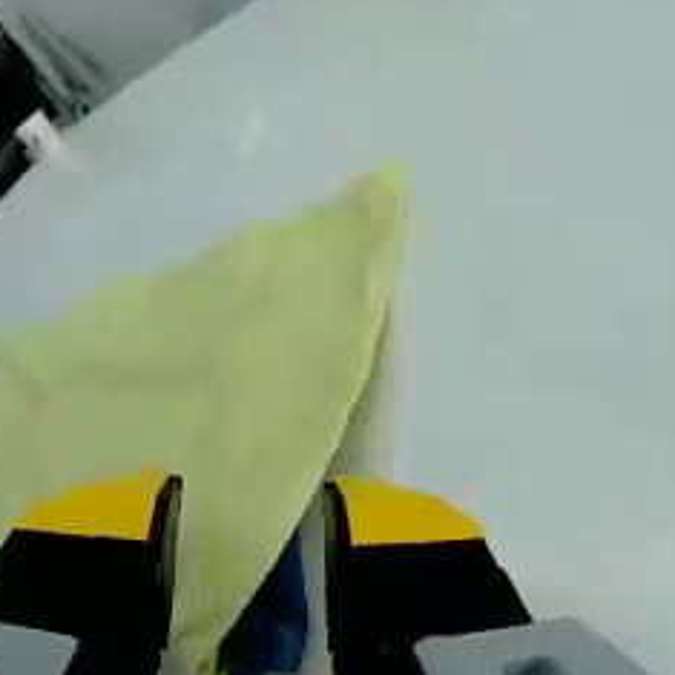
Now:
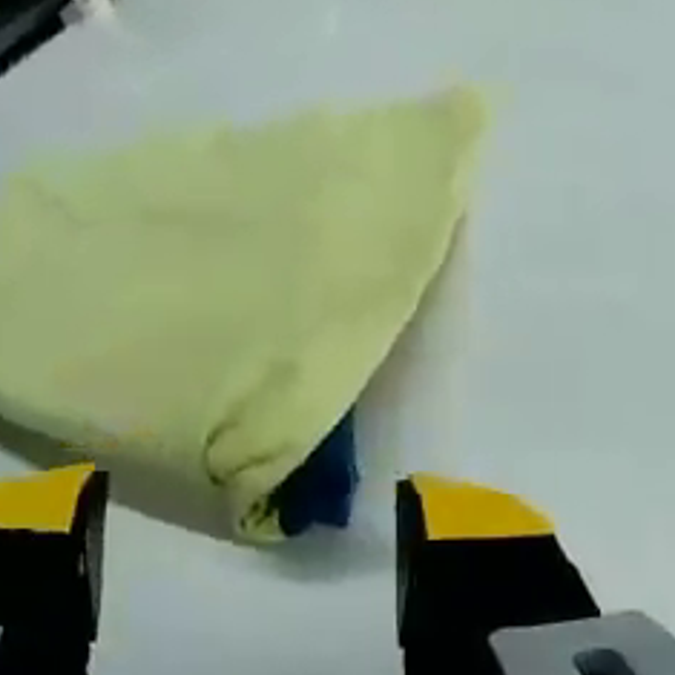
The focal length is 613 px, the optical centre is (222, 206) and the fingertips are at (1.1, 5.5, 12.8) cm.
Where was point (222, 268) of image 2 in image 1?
[171, 423]
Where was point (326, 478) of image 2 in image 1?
[277, 620]
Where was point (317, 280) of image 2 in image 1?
[251, 422]
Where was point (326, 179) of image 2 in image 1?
[255, 305]
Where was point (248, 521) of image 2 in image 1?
out of view
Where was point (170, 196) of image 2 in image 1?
[124, 350]
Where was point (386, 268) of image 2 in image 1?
[312, 399]
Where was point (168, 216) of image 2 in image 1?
[123, 373]
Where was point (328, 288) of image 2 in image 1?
[260, 431]
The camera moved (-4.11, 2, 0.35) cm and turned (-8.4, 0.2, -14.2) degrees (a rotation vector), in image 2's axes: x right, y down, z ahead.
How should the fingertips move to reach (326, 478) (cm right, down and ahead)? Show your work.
Match in image 1: (277, 620)
Lens distortion: too large to triangulate
Depth by eye ≈ 13.8 cm
Right of the camera ≈ 2.5 cm
Down from the camera ≈ 6.7 cm
From the fingertips = (right, down, depth) - fingertips = (2.5, 6.7, 13.8) - (1.1, 5.5, 12.8) = (1.4, 1.2, 1.0) cm
Between the fingers? maybe
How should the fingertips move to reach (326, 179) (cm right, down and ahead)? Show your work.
Match in image 1: (255, 305)
Lens distortion: small
Without the rotation = (255, 305) rotated by (8.4, -0.2, 14.2) degrees = (238, 220)
Disparity in x = 238 - 326 = -88 px
Pixels from centre = 238 - 222 = 16 px
Depth = (focal length × move right - pixels from centre × move ahead) / disparity = (613 × (-4.11) - 16 × 0.35) / (-88) = (-2519.43 - 5.6) / (-88) = -2525.03 / (-88) = 28.7 cm
Right of the camera = (x - centre x) × depth / focal length = (326 - 222) × 28.7 / 613 = 4.9 cm
Down from the camera = (y - centre y) × depth / focal length = (179 - 206) × 28.7 / 613 = -1.3 cm
From the fingertips = (right, down, depth) - fingertips = (4.9, -1.3, 28.7) - (1.1, 5.5, 12.8) = (3.8, -6.8, 15.9) cm
Between the fingers? no
